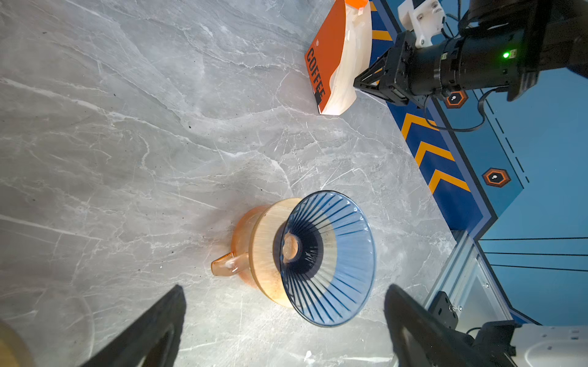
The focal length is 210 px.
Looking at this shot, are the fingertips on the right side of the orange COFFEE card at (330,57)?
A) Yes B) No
B
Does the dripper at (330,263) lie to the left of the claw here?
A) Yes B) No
B
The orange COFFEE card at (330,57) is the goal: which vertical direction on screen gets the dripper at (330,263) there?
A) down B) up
B
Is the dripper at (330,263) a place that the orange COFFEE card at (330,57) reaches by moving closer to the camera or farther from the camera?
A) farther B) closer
B
